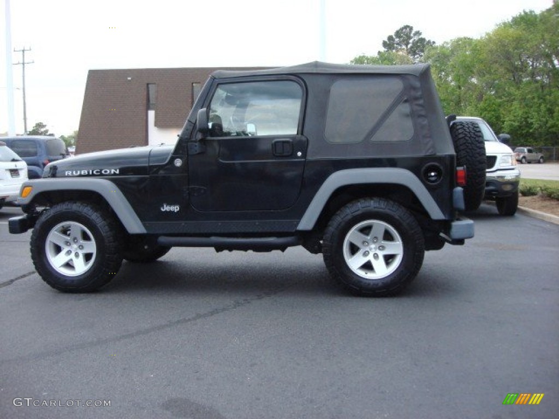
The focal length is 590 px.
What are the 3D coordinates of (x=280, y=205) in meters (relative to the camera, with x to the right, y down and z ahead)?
(0.01, -0.03, 5.82)

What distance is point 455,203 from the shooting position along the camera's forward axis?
18.4 feet

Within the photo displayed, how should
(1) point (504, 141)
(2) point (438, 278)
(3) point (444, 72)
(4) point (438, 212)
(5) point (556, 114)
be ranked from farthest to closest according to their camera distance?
(3) point (444, 72) → (5) point (556, 114) → (1) point (504, 141) → (2) point (438, 278) → (4) point (438, 212)

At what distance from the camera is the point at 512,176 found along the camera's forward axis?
11258 mm

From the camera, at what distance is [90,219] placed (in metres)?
5.99

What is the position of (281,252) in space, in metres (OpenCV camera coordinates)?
(0.04, 0.62, 8.52)

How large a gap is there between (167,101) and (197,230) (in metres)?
40.0

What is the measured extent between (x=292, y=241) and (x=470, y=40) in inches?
2787

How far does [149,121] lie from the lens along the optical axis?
1788 inches

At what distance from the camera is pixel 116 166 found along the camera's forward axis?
19.9 ft

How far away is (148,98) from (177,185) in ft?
137

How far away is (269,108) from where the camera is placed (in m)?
5.88

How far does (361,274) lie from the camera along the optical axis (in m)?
5.70

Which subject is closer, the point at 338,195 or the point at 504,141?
the point at 338,195

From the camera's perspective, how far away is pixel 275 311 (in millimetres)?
5449

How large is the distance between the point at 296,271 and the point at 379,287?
1.68 metres

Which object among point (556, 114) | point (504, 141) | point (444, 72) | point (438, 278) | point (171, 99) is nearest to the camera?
point (438, 278)

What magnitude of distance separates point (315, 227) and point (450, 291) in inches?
60.4

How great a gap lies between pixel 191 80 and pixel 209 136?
40269 millimetres

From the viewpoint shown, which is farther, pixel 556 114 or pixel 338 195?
pixel 556 114

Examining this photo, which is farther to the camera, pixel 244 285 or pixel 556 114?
pixel 556 114

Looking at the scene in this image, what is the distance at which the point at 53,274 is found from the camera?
6.11 metres

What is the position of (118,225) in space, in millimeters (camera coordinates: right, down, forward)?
(-1685, 163, 6211)
